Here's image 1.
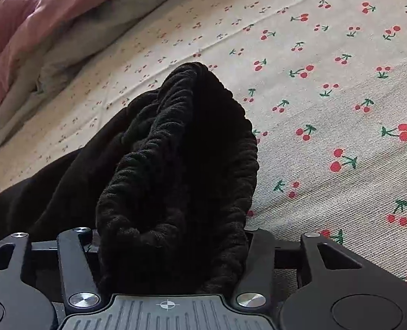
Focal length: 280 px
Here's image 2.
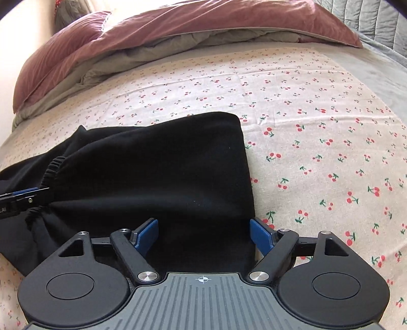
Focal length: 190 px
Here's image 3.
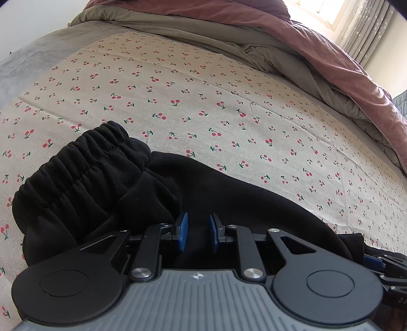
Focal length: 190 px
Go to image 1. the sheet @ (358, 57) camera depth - 163 mm
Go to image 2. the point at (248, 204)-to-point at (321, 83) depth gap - 156 mm
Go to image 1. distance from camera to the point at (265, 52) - 219 mm
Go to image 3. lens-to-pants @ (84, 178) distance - 105 mm
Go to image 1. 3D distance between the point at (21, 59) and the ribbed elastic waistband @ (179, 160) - 604 mm
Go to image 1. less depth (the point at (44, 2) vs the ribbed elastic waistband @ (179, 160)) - the ribbed elastic waistband @ (179, 160)
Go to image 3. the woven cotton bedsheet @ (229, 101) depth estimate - 299 mm
